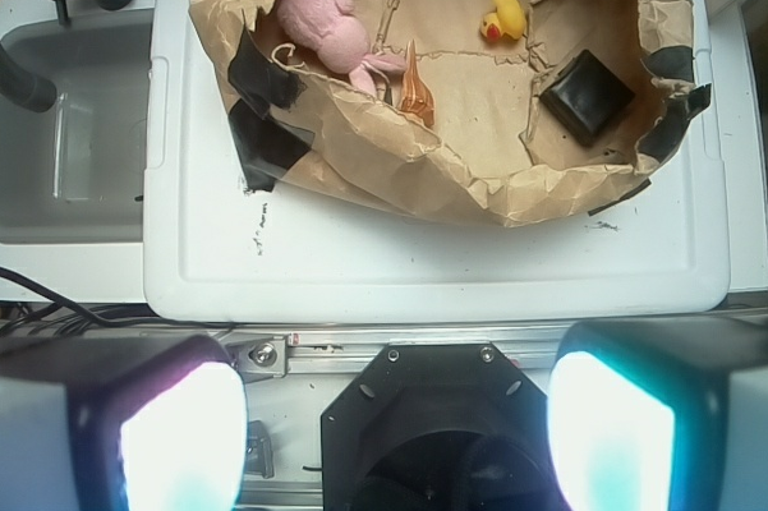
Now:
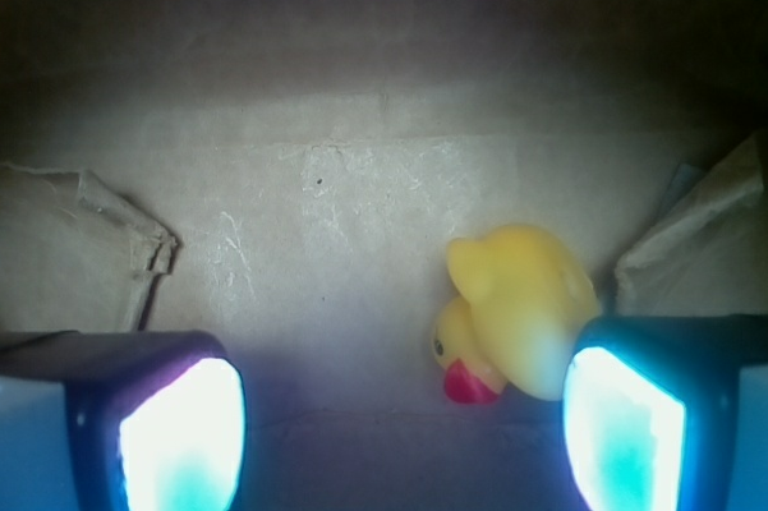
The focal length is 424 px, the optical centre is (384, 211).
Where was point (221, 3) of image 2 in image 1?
out of view
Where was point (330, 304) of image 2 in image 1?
[445, 20]
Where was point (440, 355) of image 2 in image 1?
[478, 31]
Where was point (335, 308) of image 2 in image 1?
[447, 21]
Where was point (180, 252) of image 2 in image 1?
[398, 3]
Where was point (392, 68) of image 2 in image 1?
out of view
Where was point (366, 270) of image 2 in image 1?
[456, 11]
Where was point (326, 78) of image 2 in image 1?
out of view
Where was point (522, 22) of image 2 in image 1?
out of view
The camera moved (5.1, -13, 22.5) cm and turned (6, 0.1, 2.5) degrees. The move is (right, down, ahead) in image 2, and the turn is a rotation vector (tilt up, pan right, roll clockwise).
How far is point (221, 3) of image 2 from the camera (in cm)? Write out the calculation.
Same point in image 1: out of view, so can't triangulate
Depth by eye: about 8.7 cm
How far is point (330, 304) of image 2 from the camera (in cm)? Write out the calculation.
Same point in image 1: (445, 20)
Lens distortion: small
With the camera's turn undone = (445, 20) rotated by (-6, -0.1, -2.5) degrees = (435, 69)
Disparity in y = 69 - 304 = -235 px
Pixels from centre = 69 - 211 = -142 px
Depth = (focal length * move down - pixels from centre * move ahead) / disparity = (424 * (-13) - (-142) * 22.5) / (-235) = (-5512 - (-3195)) / (-235) = -2317 / (-235) = 9.9 cm
